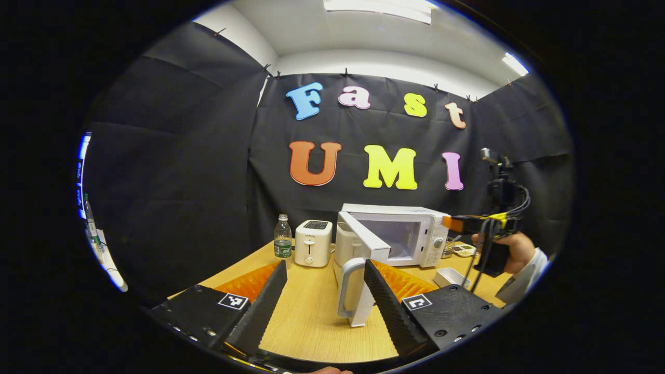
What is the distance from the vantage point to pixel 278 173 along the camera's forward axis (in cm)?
91.0

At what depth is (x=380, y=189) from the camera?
36.31 inches

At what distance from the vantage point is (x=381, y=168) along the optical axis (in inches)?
36.50

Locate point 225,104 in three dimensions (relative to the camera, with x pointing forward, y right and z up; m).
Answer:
(0.655, -0.567, 0.527)

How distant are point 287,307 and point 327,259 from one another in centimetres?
27.1

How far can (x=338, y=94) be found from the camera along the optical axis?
96.3cm

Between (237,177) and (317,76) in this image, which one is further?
(317,76)

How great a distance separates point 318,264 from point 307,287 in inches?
5.32

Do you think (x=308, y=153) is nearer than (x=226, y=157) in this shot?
No

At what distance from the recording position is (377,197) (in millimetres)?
921

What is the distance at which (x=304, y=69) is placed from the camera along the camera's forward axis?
104.1cm

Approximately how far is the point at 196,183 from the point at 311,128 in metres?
0.740

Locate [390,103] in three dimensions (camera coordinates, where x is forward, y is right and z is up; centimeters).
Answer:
(94.2, 41.8, 66.9)

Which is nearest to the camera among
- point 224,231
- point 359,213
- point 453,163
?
point 359,213

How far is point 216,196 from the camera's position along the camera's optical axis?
2.239ft

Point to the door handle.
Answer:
(349, 285)

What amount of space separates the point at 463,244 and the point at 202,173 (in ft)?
4.567

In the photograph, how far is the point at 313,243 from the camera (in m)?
0.511
